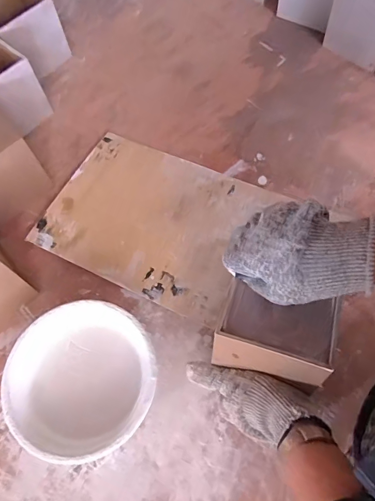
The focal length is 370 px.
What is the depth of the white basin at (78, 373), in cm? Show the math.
Edges: (78, 301), (78, 466)
Real span ≈ 19.6 cm
Span in pixels = 466 − 301 = 165 px
Depth = focal length × real span ÷ span in pixels = 370 × 19.6 ÷ 165 = 44.0 cm
